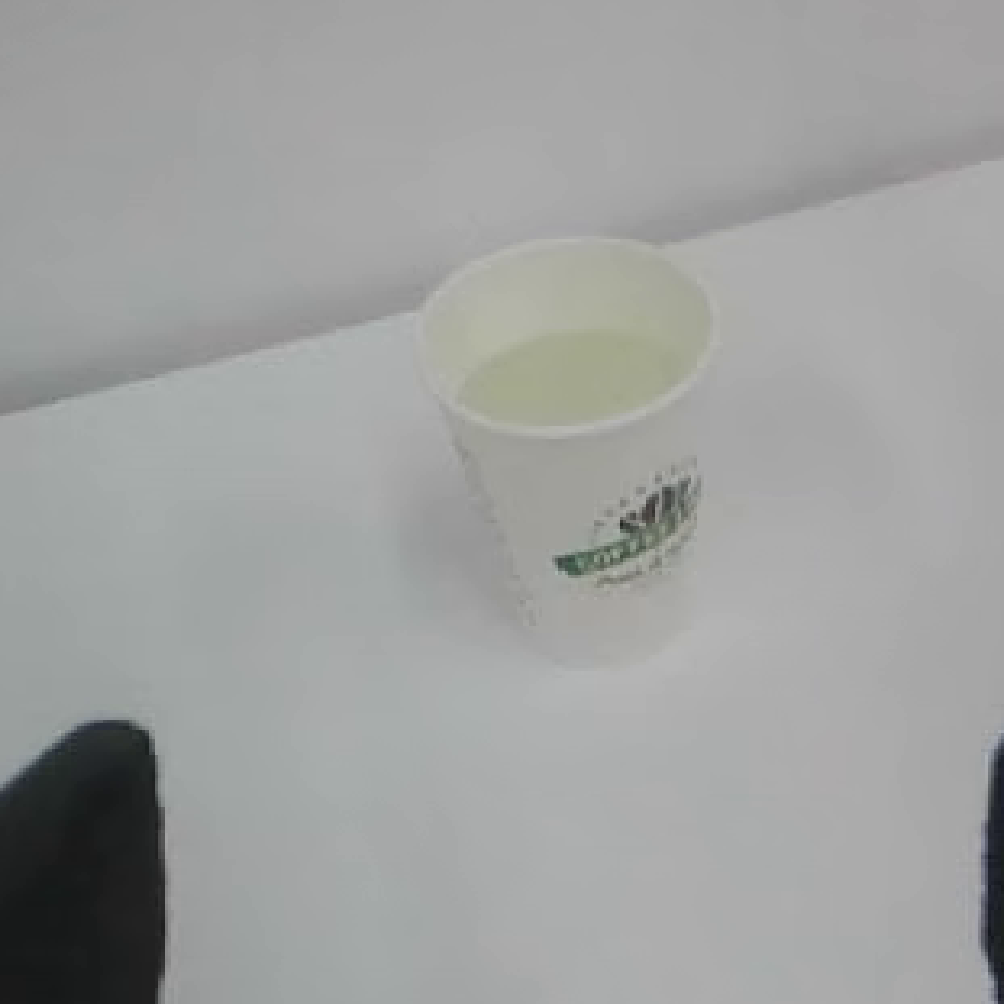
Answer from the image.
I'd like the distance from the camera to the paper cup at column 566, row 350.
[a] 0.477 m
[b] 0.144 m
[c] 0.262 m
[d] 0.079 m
a
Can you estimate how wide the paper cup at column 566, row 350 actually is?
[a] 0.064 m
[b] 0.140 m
a
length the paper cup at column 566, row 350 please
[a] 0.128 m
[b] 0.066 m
a
